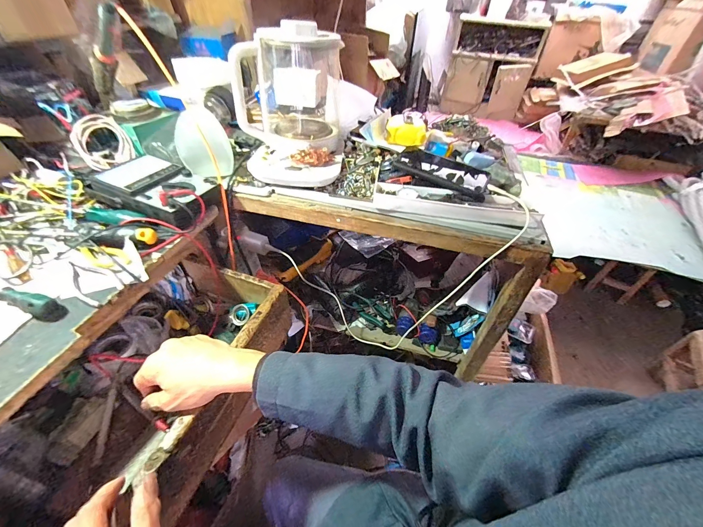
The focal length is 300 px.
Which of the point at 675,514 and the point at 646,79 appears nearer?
the point at 675,514

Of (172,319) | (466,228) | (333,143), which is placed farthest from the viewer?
(333,143)

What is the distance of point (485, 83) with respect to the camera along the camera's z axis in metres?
2.107

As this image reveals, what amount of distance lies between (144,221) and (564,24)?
8.603 feet

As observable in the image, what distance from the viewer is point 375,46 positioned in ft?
5.590

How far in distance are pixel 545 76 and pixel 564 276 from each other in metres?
1.543

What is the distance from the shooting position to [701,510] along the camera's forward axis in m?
0.124

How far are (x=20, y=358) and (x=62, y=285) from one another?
0.336 feet

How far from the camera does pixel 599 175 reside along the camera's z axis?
1799 mm

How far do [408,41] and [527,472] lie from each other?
212.2cm

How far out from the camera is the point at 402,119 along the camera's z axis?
0.571 meters

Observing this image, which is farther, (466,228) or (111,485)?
(466,228)

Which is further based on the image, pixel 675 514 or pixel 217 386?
pixel 217 386

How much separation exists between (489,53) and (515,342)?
6.659ft

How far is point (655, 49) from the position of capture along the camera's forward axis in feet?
5.469

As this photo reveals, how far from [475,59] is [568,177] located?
109.5cm

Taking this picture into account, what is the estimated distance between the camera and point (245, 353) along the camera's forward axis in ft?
1.245

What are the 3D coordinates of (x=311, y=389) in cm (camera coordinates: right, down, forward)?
(-4.6, 14.4, 34.1)

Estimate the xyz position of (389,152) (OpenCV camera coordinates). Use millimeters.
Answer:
(75, -219, 587)

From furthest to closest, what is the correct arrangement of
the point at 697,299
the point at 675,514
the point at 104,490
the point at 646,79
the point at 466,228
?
the point at 646,79
the point at 697,299
the point at 466,228
the point at 104,490
the point at 675,514

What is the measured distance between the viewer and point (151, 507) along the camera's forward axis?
28.0 cm

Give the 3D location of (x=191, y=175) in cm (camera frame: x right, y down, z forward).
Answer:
(-28.0, -15.3, 52.0)

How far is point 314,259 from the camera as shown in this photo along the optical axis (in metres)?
0.909
